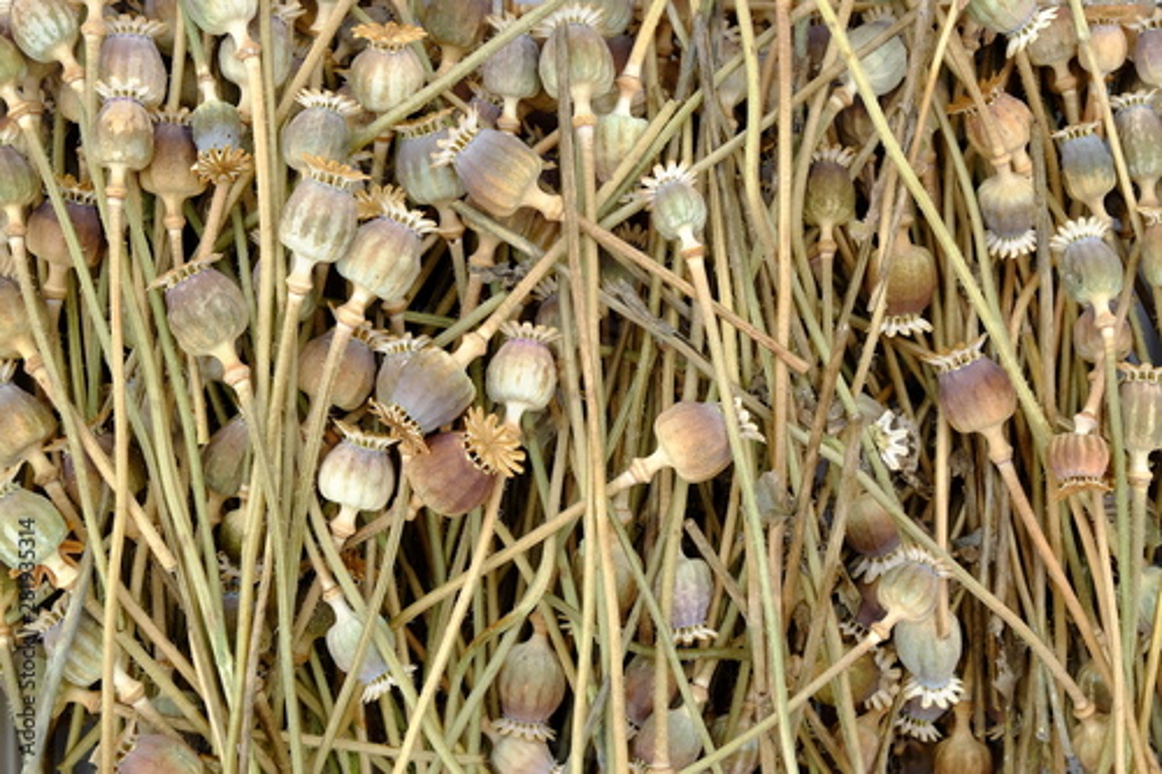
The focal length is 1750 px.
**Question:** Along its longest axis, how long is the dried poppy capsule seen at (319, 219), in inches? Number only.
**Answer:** 2.1

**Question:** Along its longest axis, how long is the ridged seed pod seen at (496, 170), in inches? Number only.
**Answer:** 2.1

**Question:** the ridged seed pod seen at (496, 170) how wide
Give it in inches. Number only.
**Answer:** 1.1

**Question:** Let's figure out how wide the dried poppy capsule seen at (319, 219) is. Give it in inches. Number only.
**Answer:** 1.0

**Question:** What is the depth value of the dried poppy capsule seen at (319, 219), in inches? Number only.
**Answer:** 25.1

